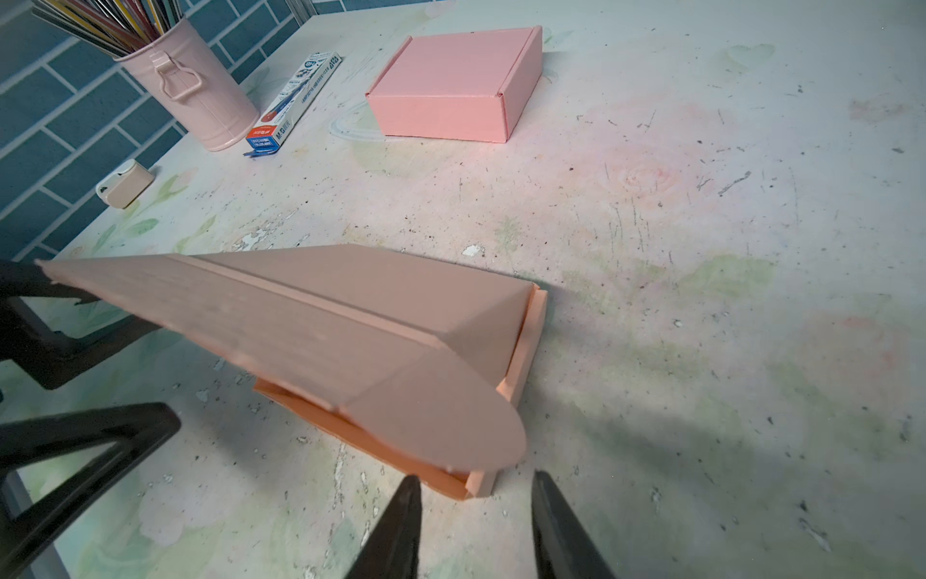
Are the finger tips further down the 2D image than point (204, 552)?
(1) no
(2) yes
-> 1
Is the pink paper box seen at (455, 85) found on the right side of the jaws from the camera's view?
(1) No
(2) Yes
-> 1
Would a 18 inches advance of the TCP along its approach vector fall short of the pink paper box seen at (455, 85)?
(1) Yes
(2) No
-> 2
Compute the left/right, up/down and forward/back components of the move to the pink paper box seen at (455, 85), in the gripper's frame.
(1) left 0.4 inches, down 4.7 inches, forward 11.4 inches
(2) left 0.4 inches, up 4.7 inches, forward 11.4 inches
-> 2
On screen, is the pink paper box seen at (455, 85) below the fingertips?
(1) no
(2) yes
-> 1
